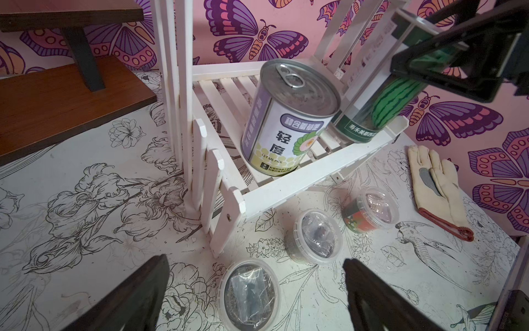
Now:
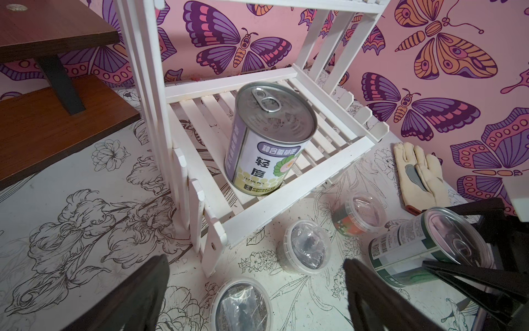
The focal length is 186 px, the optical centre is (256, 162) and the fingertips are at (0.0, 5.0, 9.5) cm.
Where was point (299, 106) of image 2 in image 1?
[322, 85]
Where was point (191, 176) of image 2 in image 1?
[210, 148]
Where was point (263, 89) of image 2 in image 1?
[287, 66]
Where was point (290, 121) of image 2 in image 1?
[314, 97]
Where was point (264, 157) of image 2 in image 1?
[286, 131]
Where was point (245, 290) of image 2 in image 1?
[253, 271]
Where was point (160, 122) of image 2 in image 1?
[182, 93]
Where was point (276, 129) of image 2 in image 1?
[301, 103]
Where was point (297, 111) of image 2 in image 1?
[320, 89]
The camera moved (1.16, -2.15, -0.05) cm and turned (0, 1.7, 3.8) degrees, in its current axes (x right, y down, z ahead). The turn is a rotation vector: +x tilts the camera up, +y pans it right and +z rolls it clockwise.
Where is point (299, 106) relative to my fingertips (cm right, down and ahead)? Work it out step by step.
Same point in image 1: (322, 85)
Lens distortion: small
Without the rotation = (322, 85) rotated by (0, -1.7, -3.8) degrees = (311, 82)
Parallax in y = 82 - 106 = -24 px
Pixels from centre = 82 - 162 = -80 px
Depth = (focal length * move down - pixels from centre * move ahead) / parallax = (186 * (-2.15) - (-80) * (-0.05)) / (-24) = (-399.9 - 4) / (-24) = -403.9 / (-24) = 16.8 cm
Right of the camera: about 3.9 cm
Down from the camera: about -4.7 cm
From the fingertips = (right, down, depth) - fingertips = (3.9, -4.7, 16.8) - (0.0, 5.0, 9.5) = (3.9, -9.7, 7.3) cm
Would the fingertips close on that exact spot? no
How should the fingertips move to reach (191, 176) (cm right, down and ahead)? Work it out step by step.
Same point in image 1: (210, 148)
Lens distortion: small, but non-square pixels can throw off triangulation
Estimated depth: about 17.5 cm
Right of the camera = (x - centre x) * depth / focal length = (191 - 256) * 17.5 / 186 = -6.1 cm
Down from the camera = (y - centre y) * depth / focal length = (176 - 162) * 17.5 / 186 = 1.3 cm
From the fingertips = (right, down, depth) - fingertips = (-6.1, 1.3, 17.5) - (0.0, 5.0, 9.5) = (-6.1, -3.7, 8.0) cm
Would the fingertips close on that exact spot? no
